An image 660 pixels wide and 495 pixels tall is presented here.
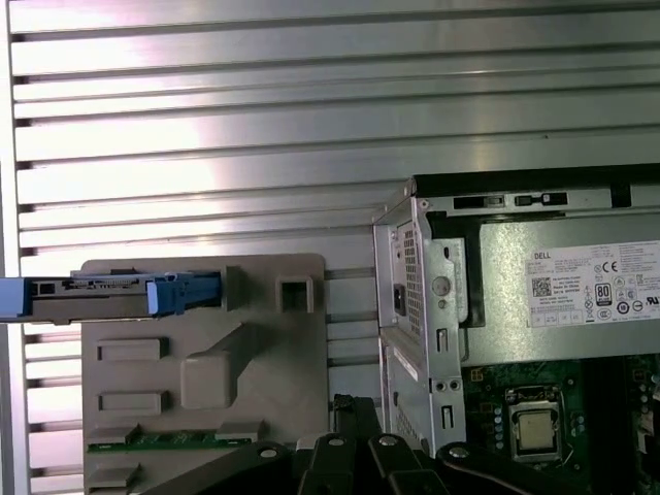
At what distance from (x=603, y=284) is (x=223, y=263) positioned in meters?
0.288

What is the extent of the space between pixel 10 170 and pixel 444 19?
429 mm

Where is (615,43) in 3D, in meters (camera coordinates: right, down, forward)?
(0.274, -0.201, 0.388)

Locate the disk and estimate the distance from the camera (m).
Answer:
(113, 296), 0.216 m

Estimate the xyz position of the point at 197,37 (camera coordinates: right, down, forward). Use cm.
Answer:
(-12.4, -20.1, 37.8)

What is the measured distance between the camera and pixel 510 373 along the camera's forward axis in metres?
0.357

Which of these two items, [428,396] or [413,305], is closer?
[428,396]

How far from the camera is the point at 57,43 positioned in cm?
37.6

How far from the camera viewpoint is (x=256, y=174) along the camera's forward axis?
1.234 feet

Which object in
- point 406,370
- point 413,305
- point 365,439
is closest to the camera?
point 365,439

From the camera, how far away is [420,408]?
8.80 inches

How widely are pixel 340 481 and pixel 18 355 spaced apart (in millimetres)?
402

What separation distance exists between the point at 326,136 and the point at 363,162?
0.138 ft

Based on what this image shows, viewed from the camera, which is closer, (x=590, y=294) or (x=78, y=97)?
(x=590, y=294)

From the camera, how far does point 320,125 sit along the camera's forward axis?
1.243 feet

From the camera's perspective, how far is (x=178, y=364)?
360mm

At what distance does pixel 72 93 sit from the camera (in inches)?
14.77

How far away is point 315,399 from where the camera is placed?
36.4 cm
